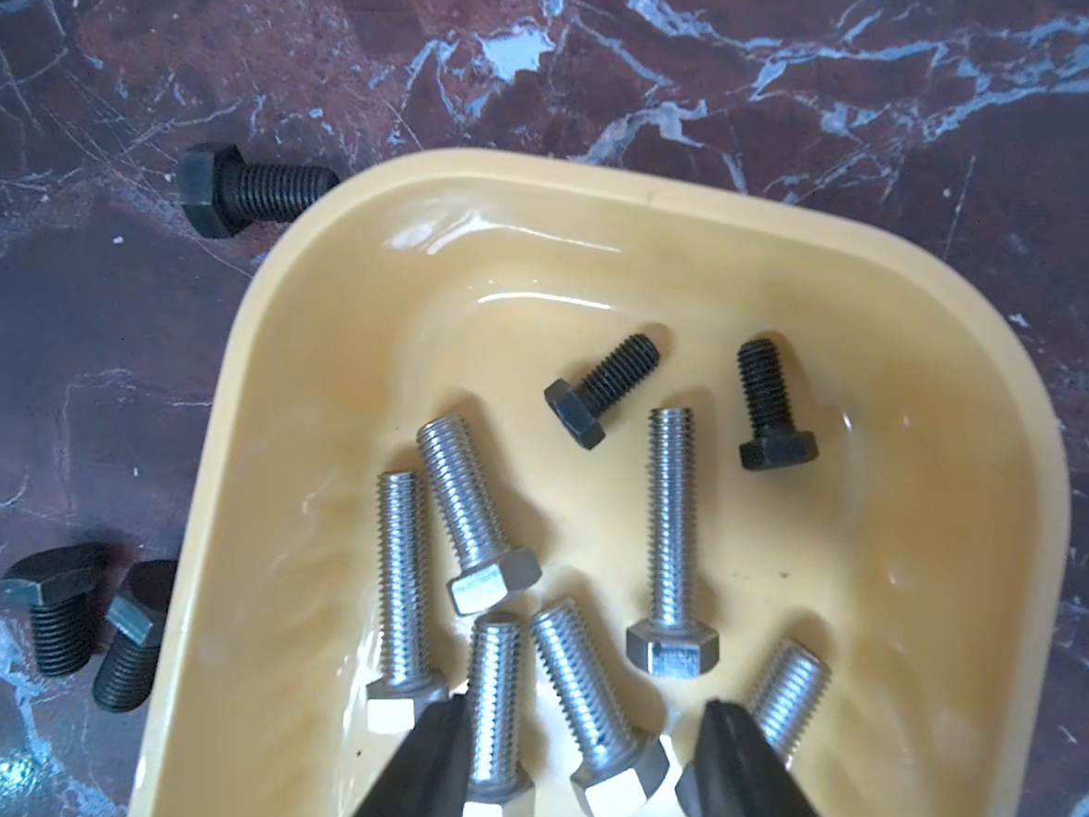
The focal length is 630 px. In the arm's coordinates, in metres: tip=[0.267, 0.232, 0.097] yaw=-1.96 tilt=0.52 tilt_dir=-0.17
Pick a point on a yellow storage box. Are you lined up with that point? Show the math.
Yellow storage box: pixel (964, 580)
Spot straight below the gripper: (620, 572)
Offset right in the picture ≈ 0.073 m
Offset up in the picture ≈ 0.013 m
Picture right, in the arm's axes = (cos(yaw), sin(yaw)) = (cos(-1.96), sin(-1.96)) = (-0.379, -0.925)
Picture up, in the arm's axes = (-sin(yaw), cos(yaw)) = (0.925, -0.379)
Move = offset right × picture right + offset up × picture up = 0.073 × (-0.379, -0.925) + 0.013 × (0.925, -0.379) = (-0.016, -0.072) m
New position = tip + move = (0.267, 0.232) + (-0.016, -0.072) = (0.251, 0.160) m
Length of the move = √((-0.016)² + (-0.072)²) = 0.074 m
Lined up (within 0.02 m)? 0.074 ≥ 0.02, so no
